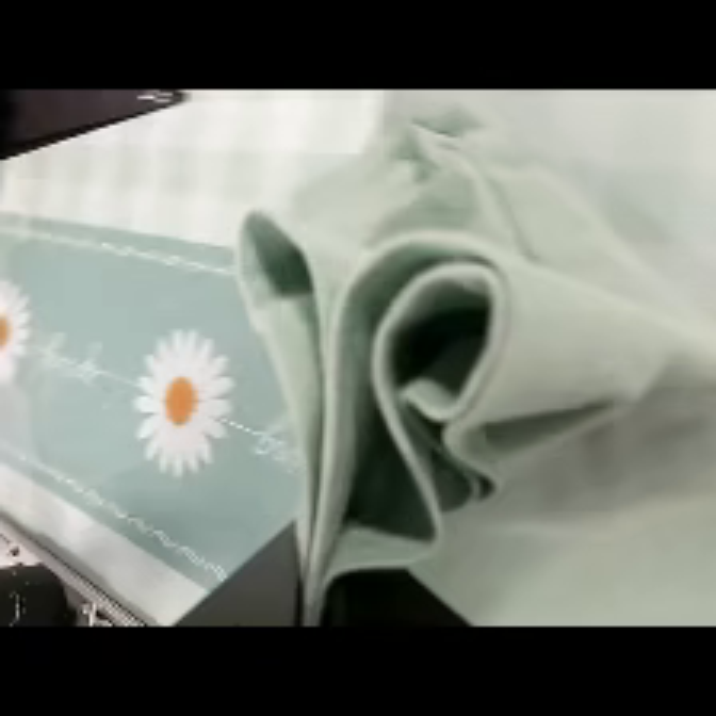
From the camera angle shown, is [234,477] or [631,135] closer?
[631,135]

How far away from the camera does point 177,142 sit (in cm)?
65.8

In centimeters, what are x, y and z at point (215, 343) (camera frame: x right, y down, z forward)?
(-7.9, -4.5, 61.1)

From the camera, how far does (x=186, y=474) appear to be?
2.033ft

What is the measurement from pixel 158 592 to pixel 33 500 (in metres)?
0.216

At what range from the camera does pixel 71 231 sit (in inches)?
29.79

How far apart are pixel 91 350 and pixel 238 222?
8.66 inches

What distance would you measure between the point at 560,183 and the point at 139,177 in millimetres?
417

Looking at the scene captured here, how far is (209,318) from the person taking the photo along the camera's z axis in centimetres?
61.9

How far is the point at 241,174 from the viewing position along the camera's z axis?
1.974 ft

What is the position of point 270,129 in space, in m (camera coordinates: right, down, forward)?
(-0.032, -0.213, 0.581)

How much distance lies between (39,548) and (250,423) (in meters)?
0.306

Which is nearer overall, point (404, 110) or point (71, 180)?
point (404, 110)

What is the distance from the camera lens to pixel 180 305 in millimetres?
642

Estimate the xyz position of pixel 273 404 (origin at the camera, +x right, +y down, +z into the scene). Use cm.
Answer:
(-2.9, 0.5, 56.2)

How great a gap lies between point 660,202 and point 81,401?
1.770ft

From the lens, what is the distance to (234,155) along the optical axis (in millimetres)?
606

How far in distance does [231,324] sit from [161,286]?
10.2 cm

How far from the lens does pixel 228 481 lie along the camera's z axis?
23.17 inches

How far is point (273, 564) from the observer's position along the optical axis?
6.35 inches
